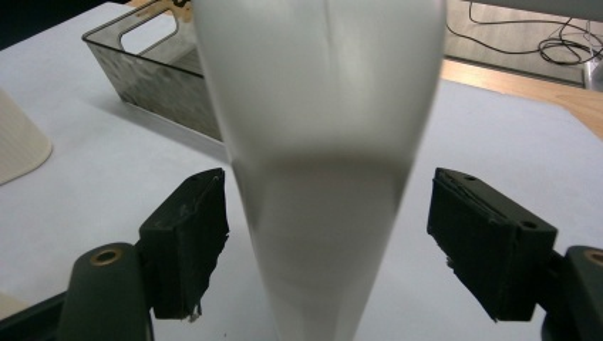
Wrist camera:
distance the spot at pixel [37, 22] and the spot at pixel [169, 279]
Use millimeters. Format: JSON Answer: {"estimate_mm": 678}
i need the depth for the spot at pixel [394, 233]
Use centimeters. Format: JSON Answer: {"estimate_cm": 24}
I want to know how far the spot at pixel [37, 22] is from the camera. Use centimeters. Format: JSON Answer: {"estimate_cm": 52}
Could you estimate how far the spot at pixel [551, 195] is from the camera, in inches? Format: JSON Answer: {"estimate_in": 10}
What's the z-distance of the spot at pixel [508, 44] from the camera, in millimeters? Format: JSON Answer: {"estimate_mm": 1589}
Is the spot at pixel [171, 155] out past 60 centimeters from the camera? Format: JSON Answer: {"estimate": false}
